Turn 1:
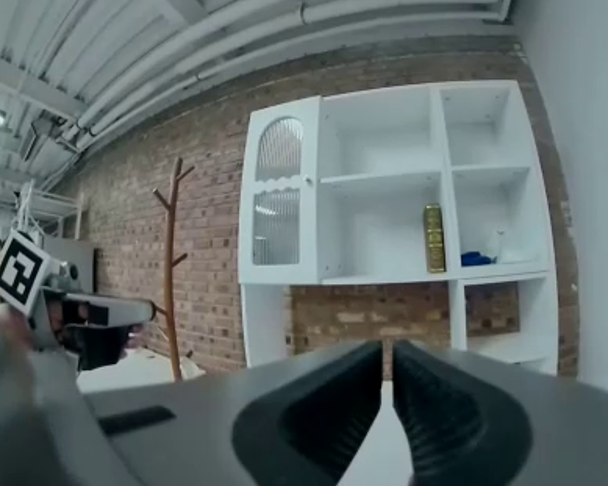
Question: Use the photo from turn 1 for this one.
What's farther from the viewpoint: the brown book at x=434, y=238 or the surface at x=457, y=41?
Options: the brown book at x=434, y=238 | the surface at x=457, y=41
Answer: the surface at x=457, y=41

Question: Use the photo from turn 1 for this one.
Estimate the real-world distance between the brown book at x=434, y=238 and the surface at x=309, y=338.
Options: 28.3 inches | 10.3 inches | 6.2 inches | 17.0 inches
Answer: 28.3 inches

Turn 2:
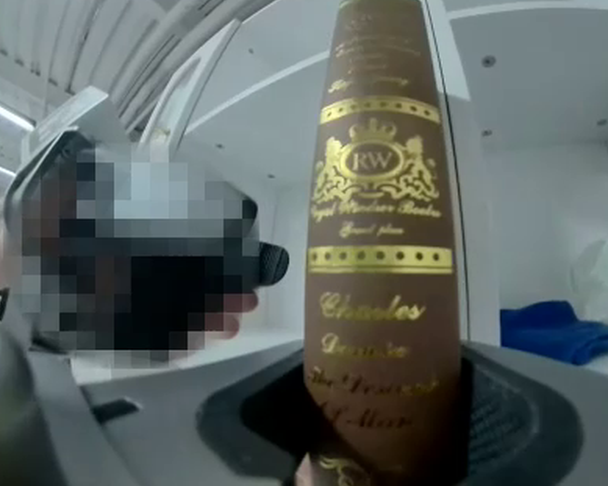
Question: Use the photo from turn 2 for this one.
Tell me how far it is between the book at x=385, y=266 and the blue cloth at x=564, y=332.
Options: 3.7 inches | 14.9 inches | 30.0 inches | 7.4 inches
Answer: 7.4 inches

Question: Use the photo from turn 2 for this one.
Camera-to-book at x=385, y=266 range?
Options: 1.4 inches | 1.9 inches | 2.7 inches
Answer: 2.7 inches

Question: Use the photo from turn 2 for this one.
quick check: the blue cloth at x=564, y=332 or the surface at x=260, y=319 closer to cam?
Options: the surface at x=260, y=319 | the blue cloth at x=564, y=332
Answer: the blue cloth at x=564, y=332

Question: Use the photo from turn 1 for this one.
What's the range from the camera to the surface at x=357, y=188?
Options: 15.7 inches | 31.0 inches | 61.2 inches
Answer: 31.0 inches

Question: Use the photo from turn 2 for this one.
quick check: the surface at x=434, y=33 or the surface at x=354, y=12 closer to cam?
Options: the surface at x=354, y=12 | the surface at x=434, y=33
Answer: the surface at x=354, y=12

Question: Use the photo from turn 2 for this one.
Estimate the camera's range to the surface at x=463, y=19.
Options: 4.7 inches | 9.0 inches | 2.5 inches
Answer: 4.7 inches

